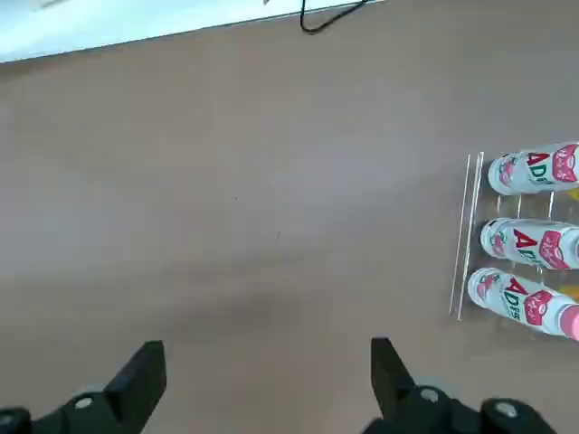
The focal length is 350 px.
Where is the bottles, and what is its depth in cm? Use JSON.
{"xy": [534, 243], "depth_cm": 49.1}
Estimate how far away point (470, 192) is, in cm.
61.0
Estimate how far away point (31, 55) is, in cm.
62.1
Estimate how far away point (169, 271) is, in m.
0.62
